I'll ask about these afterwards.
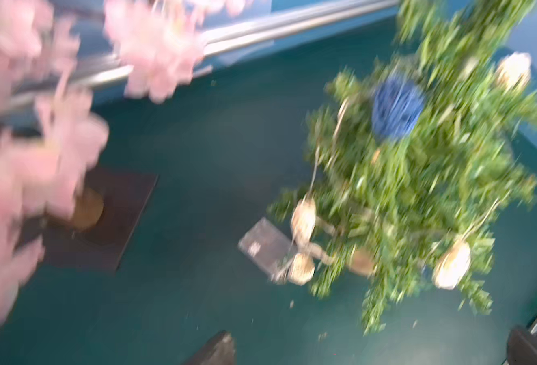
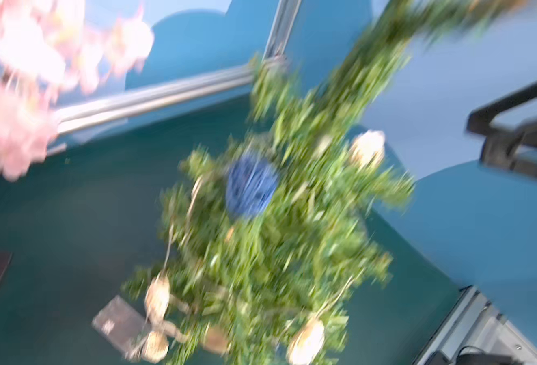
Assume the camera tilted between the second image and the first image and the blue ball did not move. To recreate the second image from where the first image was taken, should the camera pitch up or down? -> up
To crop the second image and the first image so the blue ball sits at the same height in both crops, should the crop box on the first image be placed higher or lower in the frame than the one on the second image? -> higher
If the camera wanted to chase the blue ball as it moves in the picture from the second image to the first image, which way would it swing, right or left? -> right
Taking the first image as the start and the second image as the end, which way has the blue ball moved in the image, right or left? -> left
